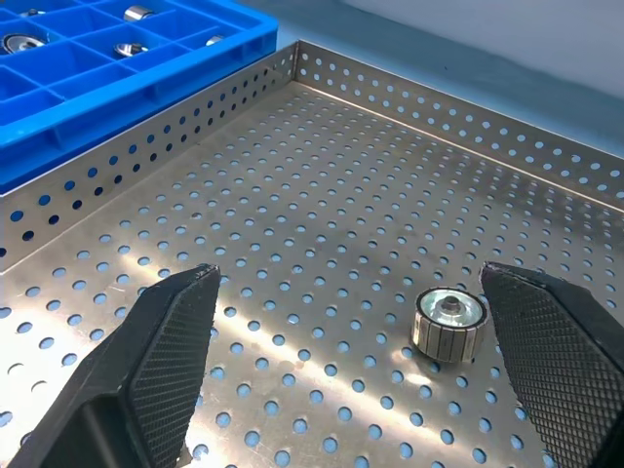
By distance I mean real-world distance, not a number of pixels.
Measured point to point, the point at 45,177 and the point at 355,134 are 26.3 centimetres apart.
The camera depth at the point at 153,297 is 7.6 centimetres.
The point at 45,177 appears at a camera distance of 21.7 centimetres.
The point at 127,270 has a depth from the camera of 23.4 centimetres.
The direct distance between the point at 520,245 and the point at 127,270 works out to 28.6 centimetres.
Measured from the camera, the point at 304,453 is 17.7 centimetres away.
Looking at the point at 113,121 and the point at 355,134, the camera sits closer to the point at 113,121.
